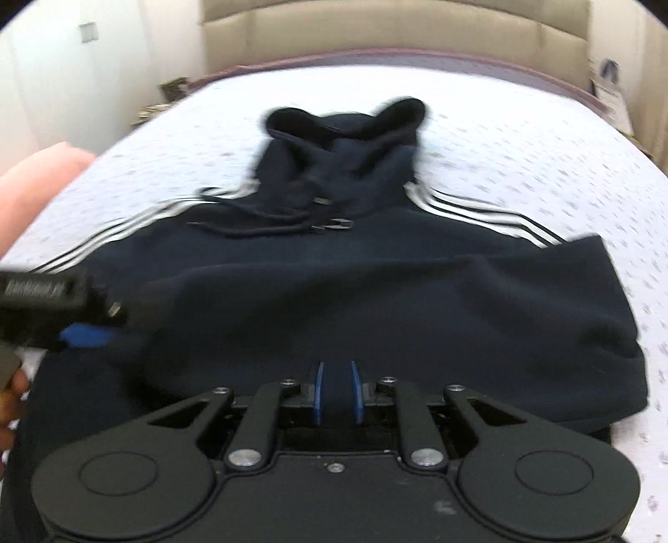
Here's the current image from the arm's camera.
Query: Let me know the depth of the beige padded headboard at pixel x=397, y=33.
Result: The depth of the beige padded headboard at pixel x=397, y=33 is 0.947m.
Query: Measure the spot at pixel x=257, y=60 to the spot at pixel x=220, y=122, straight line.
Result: From the spot at pixel x=257, y=60 to the spot at pixel x=220, y=122 it is 0.785m.
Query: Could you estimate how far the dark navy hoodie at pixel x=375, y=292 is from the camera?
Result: The photo places the dark navy hoodie at pixel x=375, y=292 at a depth of 0.211m.
